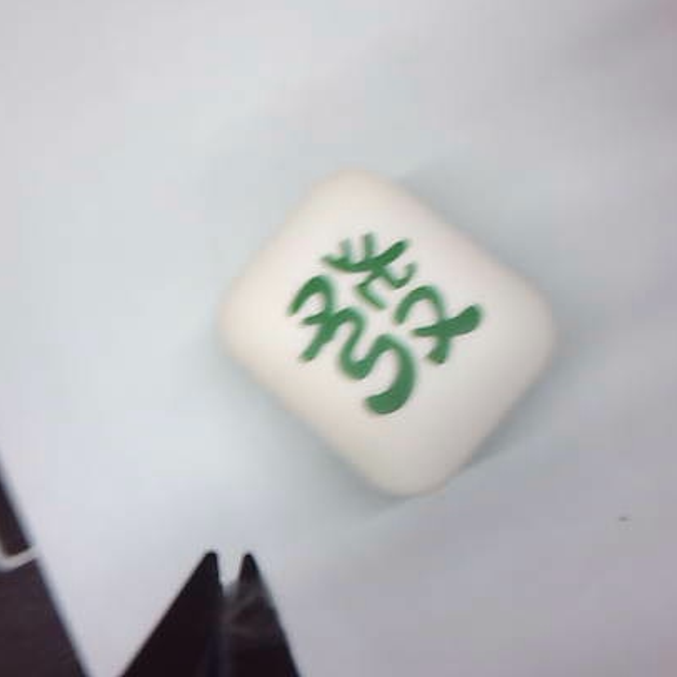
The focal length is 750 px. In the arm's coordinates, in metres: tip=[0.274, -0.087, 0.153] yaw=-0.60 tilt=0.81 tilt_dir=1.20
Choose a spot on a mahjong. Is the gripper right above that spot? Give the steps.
Mahjong: pixel (386, 329)
Spot straight below the gripper: (393, 526)
Gap right in the image ≈ 0.006 m
Gap up in the image ≈ 0.062 m
Image right, in the arm's axes = (cos(yaw), sin(yaw)) = (cos(-0.60), sin(-0.60)) = (0.825, -0.565)
Image up, in the arm's axes = (-sin(yaw), cos(yaw)) = (0.565, 0.825)
Move = gap right × image right + gap up × image up = 0.006 × (0.825, -0.565) + 0.062 × (0.565, 0.825) = (0.040, 0.048) m
New position = tip + move = (0.274, -0.087) + (0.040, 0.048) = (0.314, -0.039) m
Distance to move = √(0.040² + 0.048²) = 0.062 m
Lined up (within 0.02 m)? 0.062 ≥ 0.02, so no
